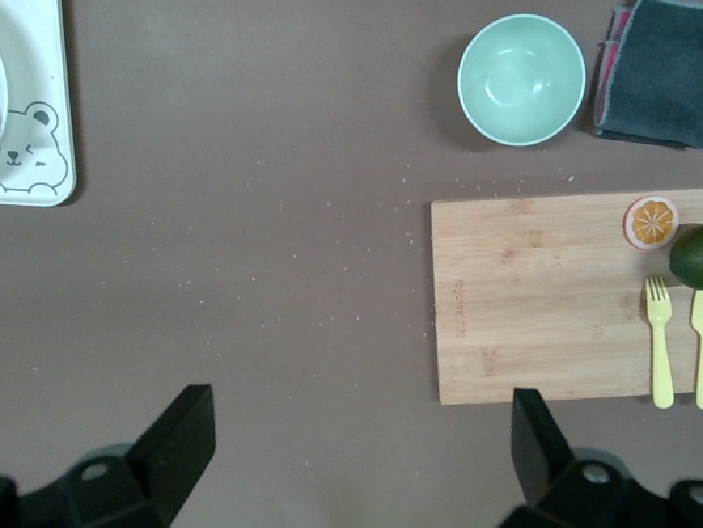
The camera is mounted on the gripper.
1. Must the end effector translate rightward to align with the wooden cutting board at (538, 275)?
Yes.
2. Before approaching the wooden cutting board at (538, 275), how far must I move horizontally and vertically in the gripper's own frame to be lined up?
The gripper should go 16.3 cm to the right and 5.0 cm down.
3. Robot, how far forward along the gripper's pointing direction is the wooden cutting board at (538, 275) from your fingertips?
38.0 cm or so.
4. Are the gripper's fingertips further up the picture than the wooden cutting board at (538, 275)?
No.
